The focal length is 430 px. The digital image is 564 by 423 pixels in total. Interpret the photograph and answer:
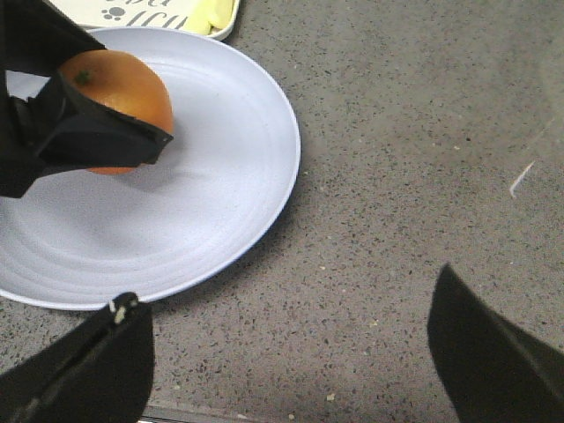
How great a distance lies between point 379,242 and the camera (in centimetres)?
28.0

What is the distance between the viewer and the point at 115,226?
274mm

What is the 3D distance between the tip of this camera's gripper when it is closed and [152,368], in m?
0.039

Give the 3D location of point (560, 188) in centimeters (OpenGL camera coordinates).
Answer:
(20.3, 0.9, -31.6)

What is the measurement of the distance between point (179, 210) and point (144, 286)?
6.1 centimetres

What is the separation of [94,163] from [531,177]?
29.5 cm

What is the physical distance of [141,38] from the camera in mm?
340

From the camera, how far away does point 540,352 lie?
0.079 metres

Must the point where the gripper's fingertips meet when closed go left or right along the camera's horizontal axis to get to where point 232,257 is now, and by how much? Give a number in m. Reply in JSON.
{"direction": "left", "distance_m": 0.028}

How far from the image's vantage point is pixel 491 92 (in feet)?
1.213

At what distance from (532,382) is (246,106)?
281 millimetres

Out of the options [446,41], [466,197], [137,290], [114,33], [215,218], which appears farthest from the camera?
[446,41]

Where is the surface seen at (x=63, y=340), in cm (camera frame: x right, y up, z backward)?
(-4.4, -2.8, -8.8)

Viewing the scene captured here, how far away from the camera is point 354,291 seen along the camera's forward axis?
0.260 meters

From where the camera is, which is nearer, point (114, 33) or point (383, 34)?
point (114, 33)

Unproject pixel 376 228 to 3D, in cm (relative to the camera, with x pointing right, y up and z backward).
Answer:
(6.4, -1.8, -28.5)

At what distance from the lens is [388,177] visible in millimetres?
311

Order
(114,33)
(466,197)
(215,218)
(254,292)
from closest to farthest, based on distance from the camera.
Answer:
1. (254,292)
2. (215,218)
3. (466,197)
4. (114,33)

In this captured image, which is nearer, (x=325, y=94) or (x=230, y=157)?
(x=230, y=157)

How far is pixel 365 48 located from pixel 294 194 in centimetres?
17.6

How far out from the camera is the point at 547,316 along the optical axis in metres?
0.260

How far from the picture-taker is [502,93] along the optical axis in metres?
0.370

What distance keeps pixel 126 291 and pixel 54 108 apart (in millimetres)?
103

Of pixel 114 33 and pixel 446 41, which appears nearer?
pixel 114 33

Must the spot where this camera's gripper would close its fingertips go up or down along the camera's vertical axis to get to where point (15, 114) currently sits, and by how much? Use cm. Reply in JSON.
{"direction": "up", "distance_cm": 6.8}

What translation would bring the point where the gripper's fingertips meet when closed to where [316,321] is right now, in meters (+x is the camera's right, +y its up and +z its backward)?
(0.018, -0.036, -0.132)

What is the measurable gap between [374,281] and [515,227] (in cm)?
10.9
